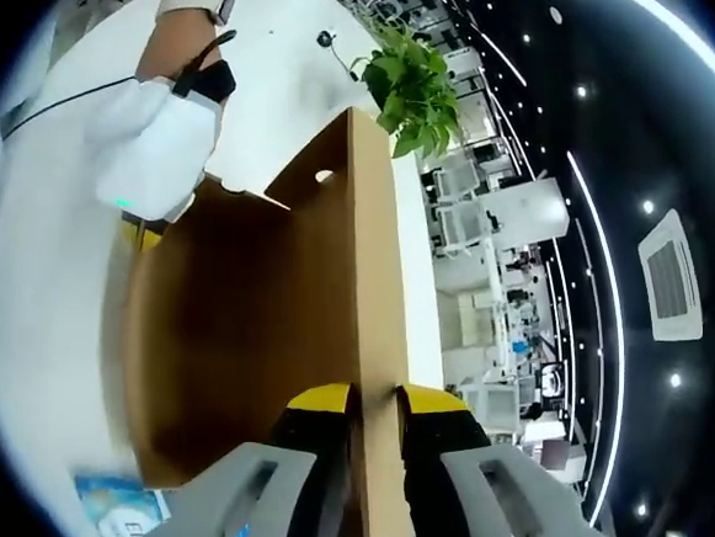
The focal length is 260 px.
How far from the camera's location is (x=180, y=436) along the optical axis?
195mm

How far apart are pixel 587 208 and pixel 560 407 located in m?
3.31

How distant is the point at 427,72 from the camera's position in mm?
437

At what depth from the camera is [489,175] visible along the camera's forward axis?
4857 mm

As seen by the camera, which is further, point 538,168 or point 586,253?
point 538,168

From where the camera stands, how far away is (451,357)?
2.69 m

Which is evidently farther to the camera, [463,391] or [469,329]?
[469,329]

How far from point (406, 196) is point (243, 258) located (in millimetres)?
699

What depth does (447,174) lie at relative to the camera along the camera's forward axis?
290.0 centimetres

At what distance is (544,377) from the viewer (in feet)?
7.23

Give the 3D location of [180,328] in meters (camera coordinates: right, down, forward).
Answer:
(-0.199, 0.066, 0.237)

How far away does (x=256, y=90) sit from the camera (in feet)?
1.27

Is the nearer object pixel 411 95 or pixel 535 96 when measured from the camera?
pixel 411 95

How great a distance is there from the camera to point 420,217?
96.2 cm

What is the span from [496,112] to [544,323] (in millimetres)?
4884

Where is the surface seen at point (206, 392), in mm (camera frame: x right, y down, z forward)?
(-176, 142, 237)

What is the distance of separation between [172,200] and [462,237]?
278.8 centimetres

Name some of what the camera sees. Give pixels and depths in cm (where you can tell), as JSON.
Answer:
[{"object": "green potted plant", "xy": [414, 86], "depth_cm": 45.6}, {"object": "pack", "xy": [122, 511]}]
